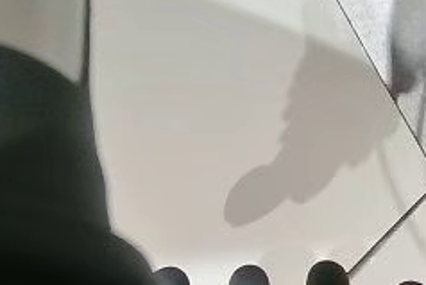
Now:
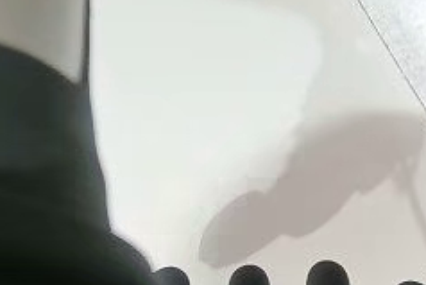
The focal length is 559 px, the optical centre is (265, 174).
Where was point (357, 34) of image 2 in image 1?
[319, 6]
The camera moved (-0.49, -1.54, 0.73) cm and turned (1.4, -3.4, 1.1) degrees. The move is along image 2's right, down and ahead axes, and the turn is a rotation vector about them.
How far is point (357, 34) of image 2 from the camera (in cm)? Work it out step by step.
Match in image 1: (319, 6)
Lens distortion: small
Corrected for the turn = (319, 6) rotated by (-1.4, 3.4, -1.1) degrees = (349, 18)
Shift in y = 18 - 34 = -16 px
Pixels from centre = 18 - 174 = -156 px
Depth = (focal length · move down - pixels from centre · move ahead) / shift = (559 · (-1.54) - (-156) · 0.73) / (-16) = (-860.86 - (-113.88)) / (-16) = -746.98 / (-16) = 46.7 cm
